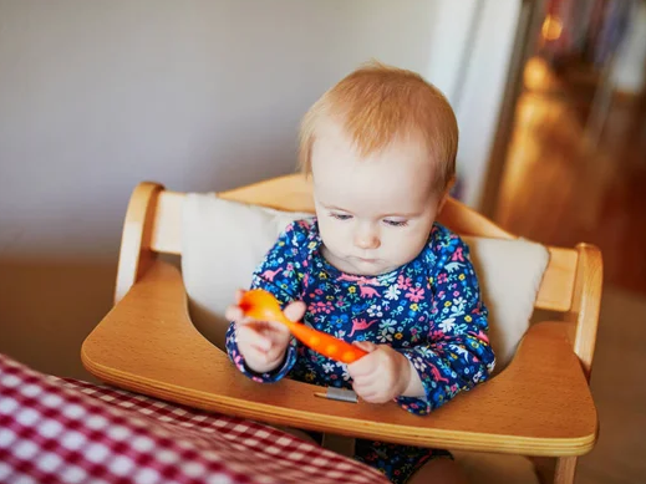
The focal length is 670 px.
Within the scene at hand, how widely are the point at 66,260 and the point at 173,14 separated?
45 cm

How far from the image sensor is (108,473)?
503mm

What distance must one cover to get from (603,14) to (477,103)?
3385mm

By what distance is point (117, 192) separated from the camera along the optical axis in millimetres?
1181

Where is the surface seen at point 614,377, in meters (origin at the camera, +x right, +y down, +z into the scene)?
(0.81, 0.38, 1.85)

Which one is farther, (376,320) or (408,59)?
(408,59)

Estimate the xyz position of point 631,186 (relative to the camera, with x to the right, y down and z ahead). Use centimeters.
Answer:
(149, -27, 321)

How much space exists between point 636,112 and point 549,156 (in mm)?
1373

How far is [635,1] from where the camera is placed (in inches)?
163

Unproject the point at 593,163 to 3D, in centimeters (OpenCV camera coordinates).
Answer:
(141, -41, 349)

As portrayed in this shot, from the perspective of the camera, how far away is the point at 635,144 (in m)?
3.83

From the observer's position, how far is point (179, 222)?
3.15 ft

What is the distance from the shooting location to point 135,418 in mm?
546

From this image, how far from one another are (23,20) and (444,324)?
2.33 ft

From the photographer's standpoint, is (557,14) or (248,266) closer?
(248,266)

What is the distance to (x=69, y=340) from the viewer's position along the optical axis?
46.8 inches

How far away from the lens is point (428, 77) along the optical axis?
5.90 ft

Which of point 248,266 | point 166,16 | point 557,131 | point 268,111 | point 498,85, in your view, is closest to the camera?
point 248,266

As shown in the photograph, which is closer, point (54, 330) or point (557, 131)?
point (54, 330)

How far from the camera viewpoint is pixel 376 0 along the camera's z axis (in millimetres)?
1544

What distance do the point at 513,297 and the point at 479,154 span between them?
0.95 m

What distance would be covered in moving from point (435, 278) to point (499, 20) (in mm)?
1016

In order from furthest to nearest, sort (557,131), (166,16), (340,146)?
(557,131) > (166,16) > (340,146)
